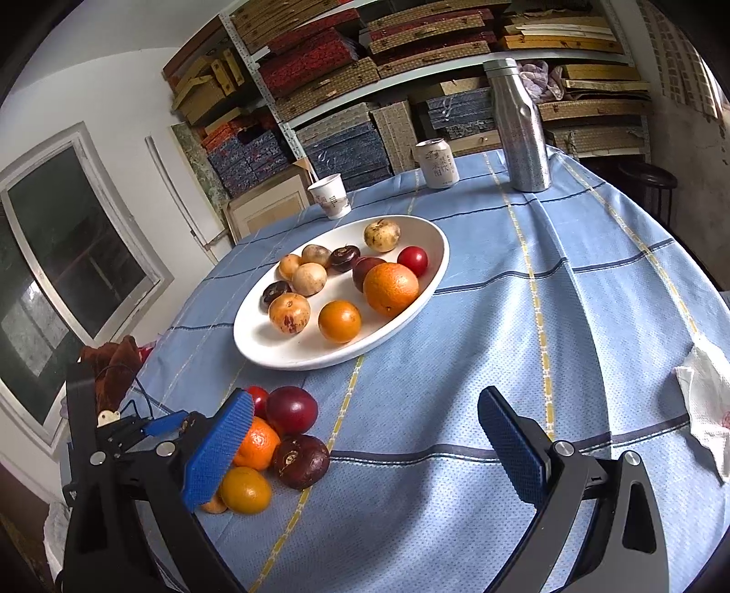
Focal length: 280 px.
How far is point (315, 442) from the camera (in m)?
0.176
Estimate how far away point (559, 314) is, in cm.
18.2
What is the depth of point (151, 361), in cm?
43.4
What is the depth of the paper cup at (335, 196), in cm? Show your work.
True size ~ 6.0 cm
Edge pixels: (318, 203), (346, 192)
Size in the image = sqrt((346 - 318)**2 + (203 - 192)**2) = 30 px
Depth = focal length * true size / size in the image = 280 * 6.0 / 30 = 56.0 cm
